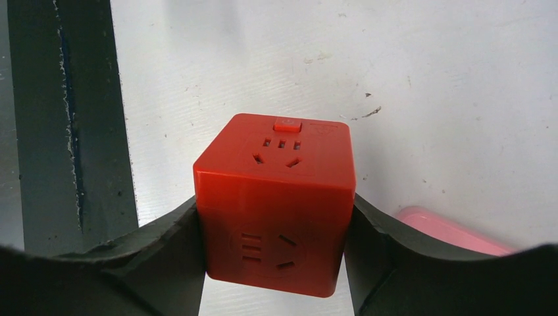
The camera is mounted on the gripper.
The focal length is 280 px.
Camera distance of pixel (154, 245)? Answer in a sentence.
Seen from the camera, pixel (154, 245) lies at a depth of 3.1 inches.

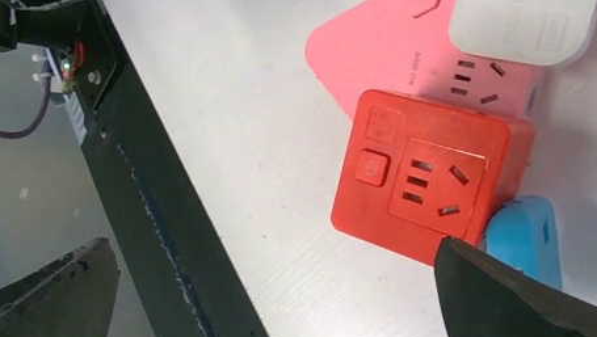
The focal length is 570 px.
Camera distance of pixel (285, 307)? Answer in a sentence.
Seen from the camera, pixel (285, 307) lies at a depth of 15.1 inches.

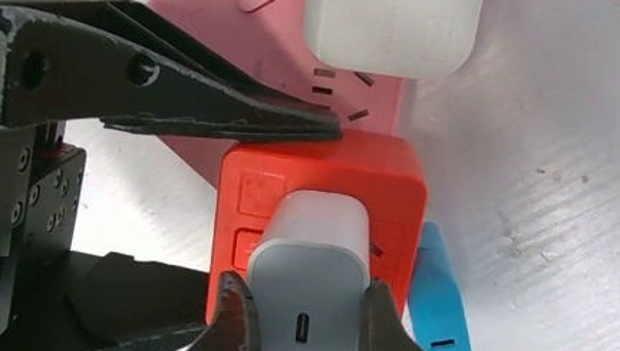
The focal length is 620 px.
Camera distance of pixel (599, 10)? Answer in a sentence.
Seen from the camera, pixel (599, 10) lies at a depth of 8.9 inches.

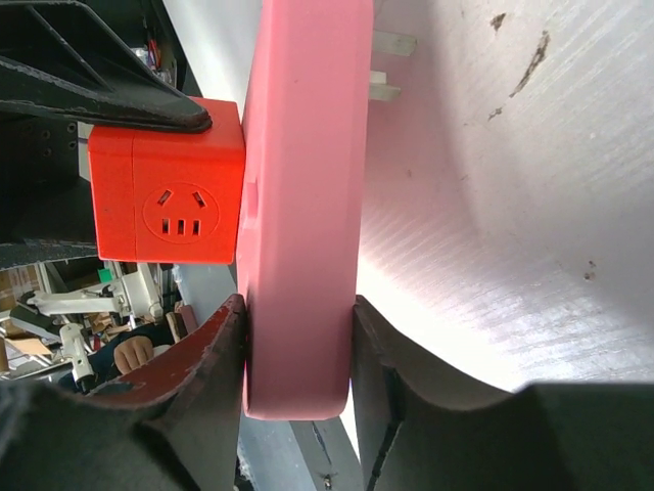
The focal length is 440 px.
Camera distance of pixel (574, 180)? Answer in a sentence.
Seen from the camera, pixel (574, 180) lies at a depth of 4.5 inches.

